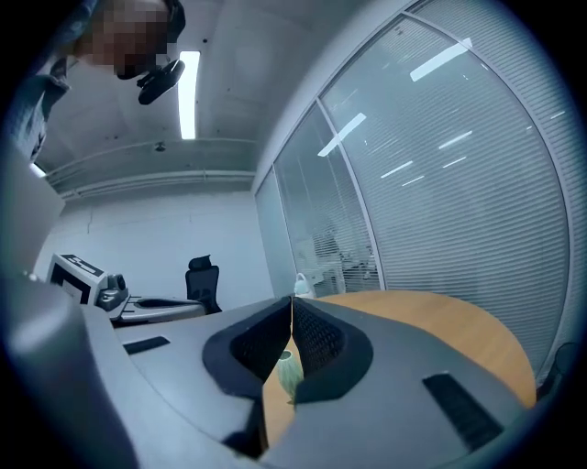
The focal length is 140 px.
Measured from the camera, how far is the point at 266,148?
203.6 centimetres

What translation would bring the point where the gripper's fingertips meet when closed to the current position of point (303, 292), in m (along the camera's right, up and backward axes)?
(0.050, -0.223, -0.484)

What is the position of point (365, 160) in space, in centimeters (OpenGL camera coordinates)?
(46.5, 45.9, -78.1)

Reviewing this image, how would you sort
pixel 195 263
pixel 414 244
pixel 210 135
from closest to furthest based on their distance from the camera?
pixel 414 244 < pixel 195 263 < pixel 210 135

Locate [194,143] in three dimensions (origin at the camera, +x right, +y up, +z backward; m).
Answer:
(-1.907, 1.708, -2.069)

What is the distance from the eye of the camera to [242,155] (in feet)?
9.026

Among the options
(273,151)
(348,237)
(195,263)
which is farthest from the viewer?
(273,151)

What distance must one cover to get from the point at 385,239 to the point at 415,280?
0.970 feet

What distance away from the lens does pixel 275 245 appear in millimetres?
2179

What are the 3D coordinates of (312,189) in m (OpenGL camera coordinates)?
(0.177, 0.402, -1.270)

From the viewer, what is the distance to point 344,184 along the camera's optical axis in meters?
0.955

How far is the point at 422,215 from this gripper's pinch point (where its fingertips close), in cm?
80.6

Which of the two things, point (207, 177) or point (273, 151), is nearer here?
point (273, 151)

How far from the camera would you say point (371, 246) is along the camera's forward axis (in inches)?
32.41

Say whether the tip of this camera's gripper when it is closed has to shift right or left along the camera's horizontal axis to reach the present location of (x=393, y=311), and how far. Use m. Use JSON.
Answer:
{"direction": "right", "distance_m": 0.397}

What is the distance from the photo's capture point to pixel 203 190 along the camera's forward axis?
8.411 feet

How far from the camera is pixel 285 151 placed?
1.590 m

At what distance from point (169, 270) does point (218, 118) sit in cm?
296.2

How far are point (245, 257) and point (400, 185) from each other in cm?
260.3

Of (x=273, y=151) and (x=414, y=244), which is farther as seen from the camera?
(x=273, y=151)

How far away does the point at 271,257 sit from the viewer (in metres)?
2.397

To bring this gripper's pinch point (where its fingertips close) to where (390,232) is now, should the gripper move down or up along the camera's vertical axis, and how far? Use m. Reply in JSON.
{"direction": "up", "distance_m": 0.049}

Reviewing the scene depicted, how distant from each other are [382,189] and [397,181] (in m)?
0.103

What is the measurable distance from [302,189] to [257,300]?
2.242 m

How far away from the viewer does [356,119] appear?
756 millimetres

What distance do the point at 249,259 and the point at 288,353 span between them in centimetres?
255.7

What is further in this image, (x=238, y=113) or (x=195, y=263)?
(x=238, y=113)
